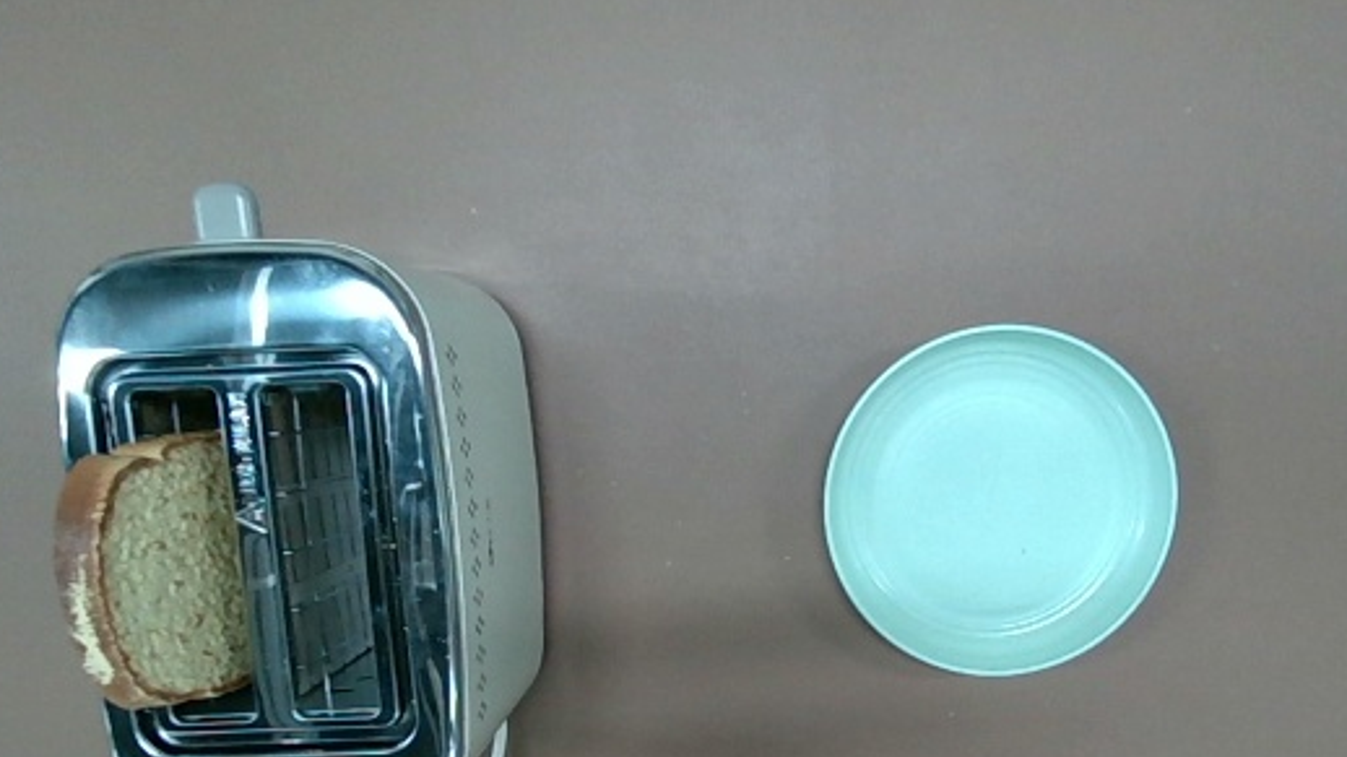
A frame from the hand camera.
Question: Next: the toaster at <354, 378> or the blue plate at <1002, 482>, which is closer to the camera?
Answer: The toaster.

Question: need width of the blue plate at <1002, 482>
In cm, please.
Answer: About 19.9 cm.

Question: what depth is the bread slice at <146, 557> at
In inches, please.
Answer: About 15.0 in.

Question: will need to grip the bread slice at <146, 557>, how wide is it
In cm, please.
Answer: About 7.5 cm.

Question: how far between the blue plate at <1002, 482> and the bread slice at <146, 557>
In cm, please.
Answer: About 42.6 cm.

